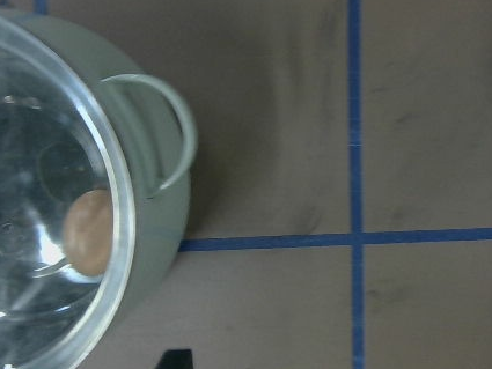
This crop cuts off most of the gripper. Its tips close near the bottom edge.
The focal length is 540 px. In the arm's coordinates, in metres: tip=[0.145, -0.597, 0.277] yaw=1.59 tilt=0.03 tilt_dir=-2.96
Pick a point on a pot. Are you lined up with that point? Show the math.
Pot: at (67, 147)
Spot straight below the gripper: (331, 211)
Gap right in the picture: about -0.190 m
Gap up in the picture: about 0.056 m
Picture right, in the arm's axes = (cos(yaw), sin(yaw)) = (cos(1.59), sin(1.59)) = (-0.019, 1.000)
Picture up, in the arm's axes = (-sin(yaw), cos(yaw)) = (-1.000, -0.019)
Move = gap right * picture right + gap up * picture up = -0.190 * (-0.019, 1.000) + 0.056 * (-1.000, -0.019) = (-0.052, -0.191) m
Target = tip + move = (0.145, -0.597) + (-0.052, -0.191) = (0.093, -0.788) m
Length of the move = sqrt((-0.052)^2 + (-0.191)^2) = 0.198 m
Lined up (within 0.02 m)? 0.198 >= 0.02, so no
